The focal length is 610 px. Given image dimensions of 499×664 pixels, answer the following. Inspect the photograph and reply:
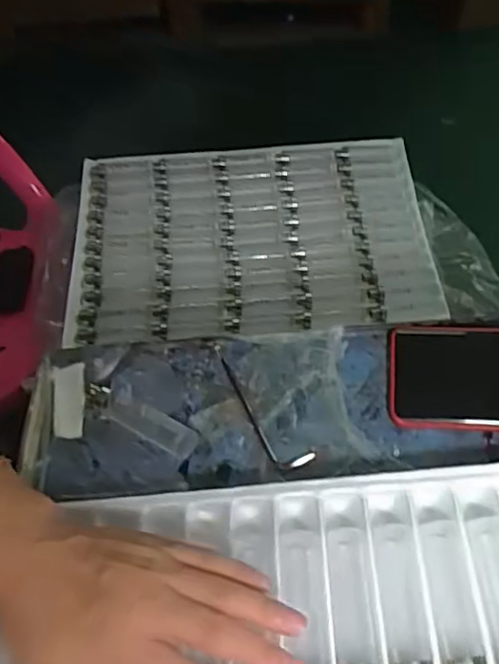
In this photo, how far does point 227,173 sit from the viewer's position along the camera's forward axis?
0.892 m

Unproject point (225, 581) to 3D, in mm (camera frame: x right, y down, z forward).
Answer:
(-11, 124, 312)

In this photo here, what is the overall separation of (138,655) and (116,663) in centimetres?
1.1

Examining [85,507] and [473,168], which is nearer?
[85,507]

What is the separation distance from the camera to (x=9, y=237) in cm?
103.5

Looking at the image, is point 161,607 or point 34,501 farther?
point 34,501

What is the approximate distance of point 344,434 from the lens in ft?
1.370

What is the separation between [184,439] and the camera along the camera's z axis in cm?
42.1

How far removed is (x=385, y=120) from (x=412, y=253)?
0.471 m

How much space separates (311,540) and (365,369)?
5.48 inches

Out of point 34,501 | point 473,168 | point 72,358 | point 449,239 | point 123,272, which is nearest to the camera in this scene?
point 34,501

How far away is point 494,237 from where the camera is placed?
4.045ft

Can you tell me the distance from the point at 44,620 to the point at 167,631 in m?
0.060

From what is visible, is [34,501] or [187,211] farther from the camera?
[187,211]

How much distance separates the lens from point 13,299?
981mm

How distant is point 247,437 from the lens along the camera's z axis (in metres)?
0.426

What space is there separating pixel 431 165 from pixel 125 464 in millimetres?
992

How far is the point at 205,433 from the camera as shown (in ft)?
1.411

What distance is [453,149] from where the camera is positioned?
114.9 cm

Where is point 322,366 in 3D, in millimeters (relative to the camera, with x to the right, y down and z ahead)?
(54, 25, 447)

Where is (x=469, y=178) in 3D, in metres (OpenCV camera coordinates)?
(0.436, -0.306, 1.178)

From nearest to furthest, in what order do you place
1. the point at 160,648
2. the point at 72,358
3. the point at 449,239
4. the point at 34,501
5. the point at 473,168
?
the point at 160,648 < the point at 34,501 < the point at 72,358 < the point at 449,239 < the point at 473,168

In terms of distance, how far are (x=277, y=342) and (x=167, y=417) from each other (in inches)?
3.82
